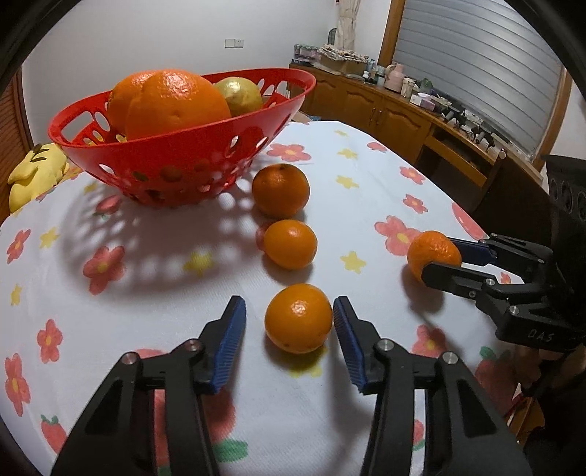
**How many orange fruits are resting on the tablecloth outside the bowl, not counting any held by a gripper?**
There are three orange fruits resting on the tablecloth.

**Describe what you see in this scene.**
A table with a floral cloth holds a red bowl of fruit and some small orange fruits lying loose. Black gripper fingers reach in from the bottom, and another black gripper on the right is holding an orange fruit. A wooden cabinet with assorted items on top stands in the background.

**Distance, the wooden sideboard at (385, 106) to the smaller orange at (299, 318), in inches? Round it.**
approx. 60 inches

**What's the depth of the wooden sideboard at (385, 106) in this frame, in inches? Round it.**
approx. 46 inches

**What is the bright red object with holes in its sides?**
A fruit bowl

